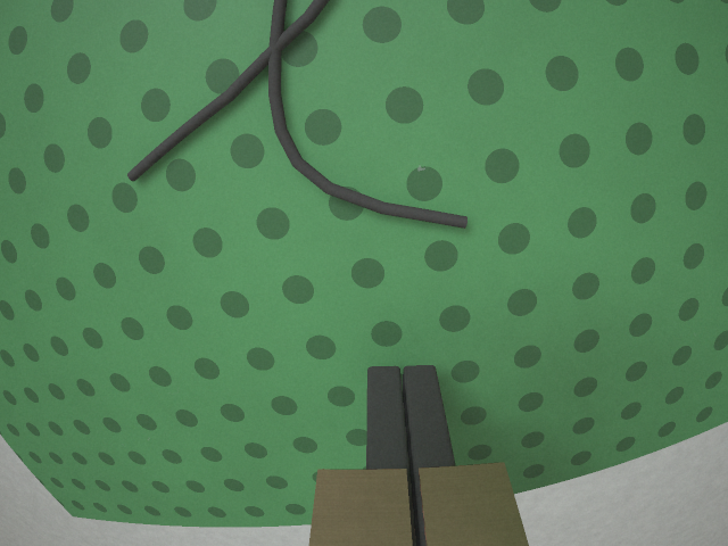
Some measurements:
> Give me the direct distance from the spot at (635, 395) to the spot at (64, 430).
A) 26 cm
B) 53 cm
A) 26 cm
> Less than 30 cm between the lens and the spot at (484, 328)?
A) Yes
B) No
A) Yes
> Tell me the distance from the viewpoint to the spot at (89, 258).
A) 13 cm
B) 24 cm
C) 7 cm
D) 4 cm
A) 13 cm
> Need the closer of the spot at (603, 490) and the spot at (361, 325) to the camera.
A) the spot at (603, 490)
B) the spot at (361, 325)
B) the spot at (361, 325)
